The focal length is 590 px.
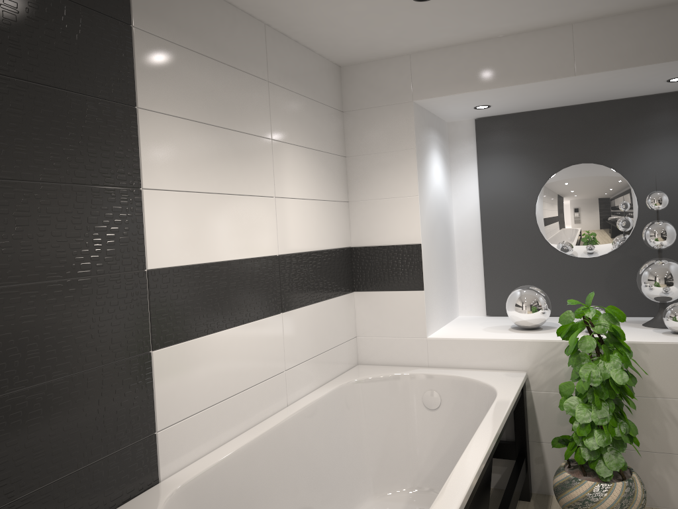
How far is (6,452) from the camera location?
1.52 m

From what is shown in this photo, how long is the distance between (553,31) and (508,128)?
970 mm

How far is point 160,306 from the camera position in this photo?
207 cm

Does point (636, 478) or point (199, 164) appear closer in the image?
point (199, 164)

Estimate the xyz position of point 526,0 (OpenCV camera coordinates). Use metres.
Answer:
(0.88, -1.10, 2.75)

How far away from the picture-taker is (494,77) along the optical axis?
3.27m

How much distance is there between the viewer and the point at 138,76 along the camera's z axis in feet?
6.66

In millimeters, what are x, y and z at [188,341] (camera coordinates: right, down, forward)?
(-563, 398, 2195)

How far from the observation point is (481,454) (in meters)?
2.09

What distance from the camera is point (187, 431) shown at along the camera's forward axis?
85.1 inches

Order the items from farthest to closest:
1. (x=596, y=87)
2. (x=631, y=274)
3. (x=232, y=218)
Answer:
1. (x=631, y=274)
2. (x=596, y=87)
3. (x=232, y=218)

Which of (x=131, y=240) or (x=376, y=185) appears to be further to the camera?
(x=376, y=185)

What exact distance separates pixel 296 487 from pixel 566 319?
1526 millimetres

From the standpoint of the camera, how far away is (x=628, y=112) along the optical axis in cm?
373

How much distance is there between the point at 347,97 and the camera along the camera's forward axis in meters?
3.63

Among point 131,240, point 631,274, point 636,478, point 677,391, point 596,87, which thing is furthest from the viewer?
point 631,274

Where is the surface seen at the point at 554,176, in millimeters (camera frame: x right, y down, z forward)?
(1437, -390, 3914)

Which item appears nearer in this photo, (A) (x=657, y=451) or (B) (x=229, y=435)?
(B) (x=229, y=435)

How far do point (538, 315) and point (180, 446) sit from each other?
7.19 feet

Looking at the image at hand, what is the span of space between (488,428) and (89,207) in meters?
1.71

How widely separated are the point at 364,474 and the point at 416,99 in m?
2.14

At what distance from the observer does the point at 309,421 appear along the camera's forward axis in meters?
2.83

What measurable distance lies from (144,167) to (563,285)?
115 inches
